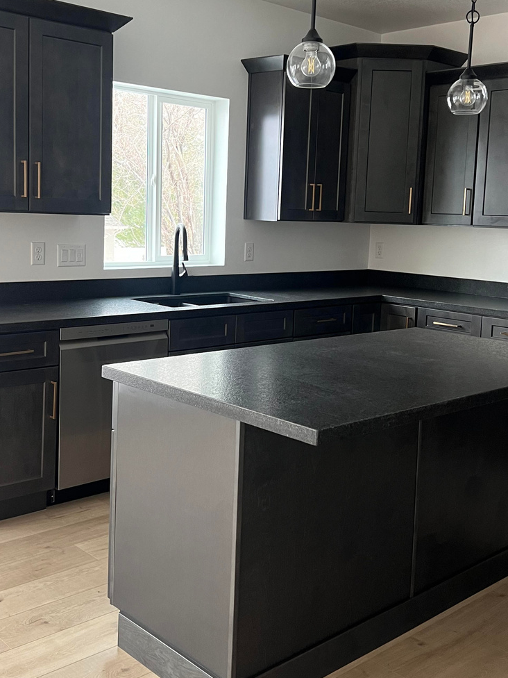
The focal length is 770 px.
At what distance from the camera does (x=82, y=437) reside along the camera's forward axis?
11.9 ft

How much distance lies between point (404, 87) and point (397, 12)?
58 centimetres

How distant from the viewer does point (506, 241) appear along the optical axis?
502 centimetres

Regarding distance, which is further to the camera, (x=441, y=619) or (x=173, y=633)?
(x=441, y=619)

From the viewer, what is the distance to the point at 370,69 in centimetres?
484

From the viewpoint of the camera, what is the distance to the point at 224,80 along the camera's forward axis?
184 inches

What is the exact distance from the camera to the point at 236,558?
2075 mm

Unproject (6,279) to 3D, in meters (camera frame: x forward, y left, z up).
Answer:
(3.87, 1.24, 0.30)

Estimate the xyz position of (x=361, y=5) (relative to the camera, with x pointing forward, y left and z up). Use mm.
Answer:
(4870, -697, 2149)

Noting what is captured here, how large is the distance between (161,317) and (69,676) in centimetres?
184

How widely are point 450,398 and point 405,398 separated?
0.13 m

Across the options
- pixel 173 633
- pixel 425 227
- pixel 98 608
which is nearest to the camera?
pixel 173 633

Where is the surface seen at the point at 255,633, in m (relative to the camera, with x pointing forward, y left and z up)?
(2.17, 0.00, -0.80)

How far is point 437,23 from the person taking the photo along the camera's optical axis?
5.28 m

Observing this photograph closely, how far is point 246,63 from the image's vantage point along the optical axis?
15.5 ft

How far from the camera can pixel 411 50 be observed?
477 cm

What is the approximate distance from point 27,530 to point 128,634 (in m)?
1.07

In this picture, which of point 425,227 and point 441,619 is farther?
point 425,227

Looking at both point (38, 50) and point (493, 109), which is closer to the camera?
point (38, 50)

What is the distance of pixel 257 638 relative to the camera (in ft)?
7.14

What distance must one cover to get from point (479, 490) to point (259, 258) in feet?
8.54

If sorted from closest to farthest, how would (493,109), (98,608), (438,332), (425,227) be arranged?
(98,608) → (438,332) → (493,109) → (425,227)

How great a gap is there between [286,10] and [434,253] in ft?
6.41
